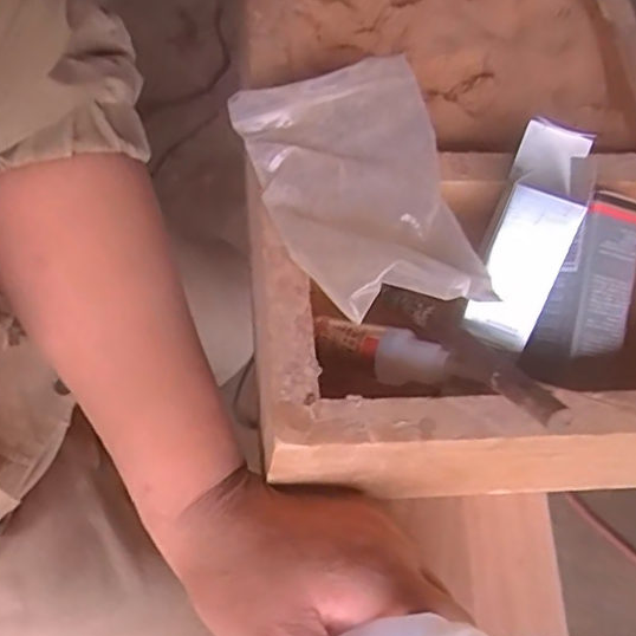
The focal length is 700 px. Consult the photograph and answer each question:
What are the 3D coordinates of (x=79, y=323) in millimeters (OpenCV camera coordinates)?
(-88, 2, 255)

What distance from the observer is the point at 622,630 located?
0.94 m

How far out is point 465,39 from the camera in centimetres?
34.9

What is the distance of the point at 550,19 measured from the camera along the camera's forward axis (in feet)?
1.19

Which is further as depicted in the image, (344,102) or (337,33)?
(337,33)

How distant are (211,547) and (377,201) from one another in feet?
0.46

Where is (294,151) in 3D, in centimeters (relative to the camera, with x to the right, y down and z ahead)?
(-0.9, -6.3, 26.9)

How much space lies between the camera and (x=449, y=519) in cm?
30.1

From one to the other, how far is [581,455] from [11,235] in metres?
0.23

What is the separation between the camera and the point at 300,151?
0.27 meters

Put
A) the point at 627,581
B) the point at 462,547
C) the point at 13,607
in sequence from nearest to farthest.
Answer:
the point at 462,547
the point at 13,607
the point at 627,581

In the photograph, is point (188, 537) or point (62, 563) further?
point (62, 563)

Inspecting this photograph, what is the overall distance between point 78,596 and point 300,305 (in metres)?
0.26

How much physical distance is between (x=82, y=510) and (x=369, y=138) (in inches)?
11.54

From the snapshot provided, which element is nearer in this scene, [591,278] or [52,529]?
[591,278]

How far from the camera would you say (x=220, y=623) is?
0.23 meters

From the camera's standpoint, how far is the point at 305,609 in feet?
0.74

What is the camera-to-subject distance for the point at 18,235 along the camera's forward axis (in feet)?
0.83

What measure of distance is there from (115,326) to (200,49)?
1.08 meters

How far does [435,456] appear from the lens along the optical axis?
25.3 cm

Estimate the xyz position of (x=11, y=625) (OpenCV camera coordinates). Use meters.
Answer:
(-0.170, 0.171, 0.375)

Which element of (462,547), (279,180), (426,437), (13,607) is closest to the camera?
(426,437)
